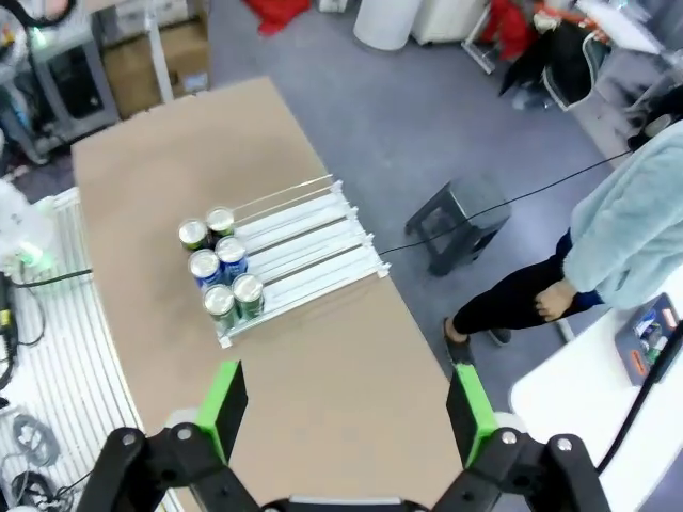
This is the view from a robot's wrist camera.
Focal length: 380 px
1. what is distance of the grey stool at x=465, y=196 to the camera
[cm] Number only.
157
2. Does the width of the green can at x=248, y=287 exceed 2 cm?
Yes.
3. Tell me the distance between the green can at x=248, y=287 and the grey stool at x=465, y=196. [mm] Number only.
1211
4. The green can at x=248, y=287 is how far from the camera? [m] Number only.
0.63
